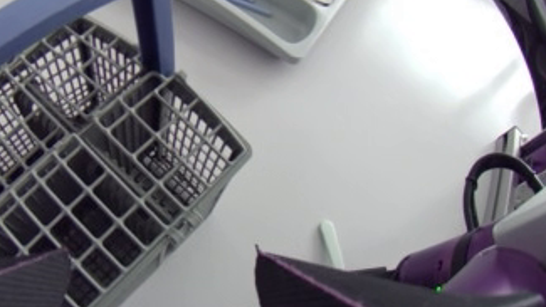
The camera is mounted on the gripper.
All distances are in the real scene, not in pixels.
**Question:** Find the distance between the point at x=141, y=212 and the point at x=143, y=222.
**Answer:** Best guess: 5 millimeters.

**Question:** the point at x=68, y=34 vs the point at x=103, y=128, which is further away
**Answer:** The point at x=68, y=34 is the more distant one.

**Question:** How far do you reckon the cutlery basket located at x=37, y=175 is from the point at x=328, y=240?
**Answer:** Just about 245 millimeters.

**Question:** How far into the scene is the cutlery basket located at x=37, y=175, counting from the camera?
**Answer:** 160 millimeters, roughly.

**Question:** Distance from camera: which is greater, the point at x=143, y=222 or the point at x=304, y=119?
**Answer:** I think the point at x=304, y=119.

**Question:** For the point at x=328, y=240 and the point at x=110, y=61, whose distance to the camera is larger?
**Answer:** The point at x=328, y=240 is the farther one.

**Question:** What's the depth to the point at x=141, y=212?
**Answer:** It's 174 millimeters away.

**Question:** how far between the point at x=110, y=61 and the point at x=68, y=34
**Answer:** approx 35 millimeters

